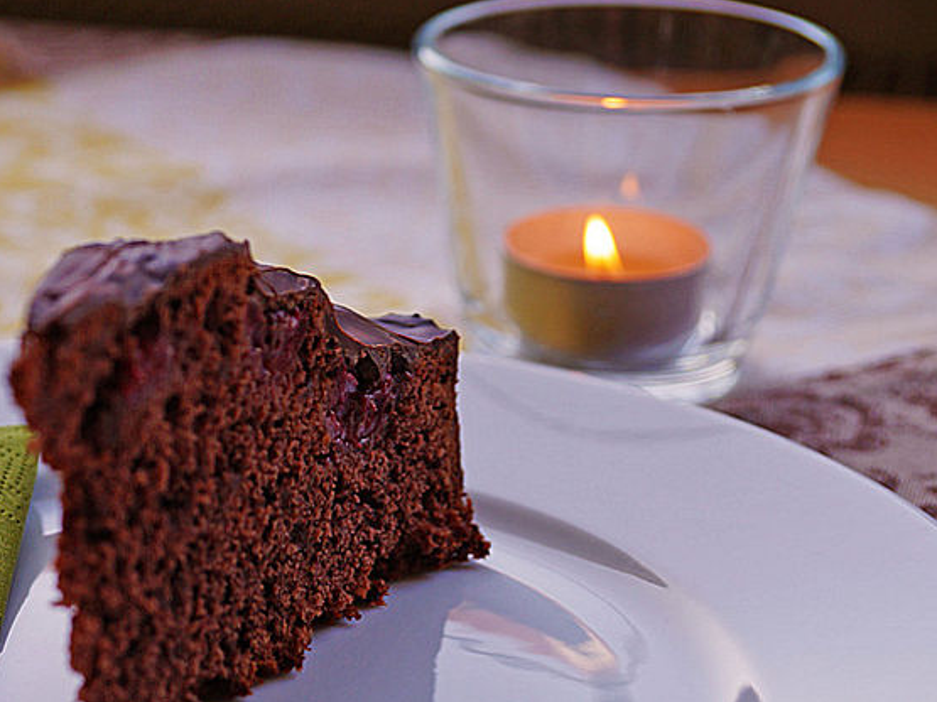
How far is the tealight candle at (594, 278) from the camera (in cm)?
52.2
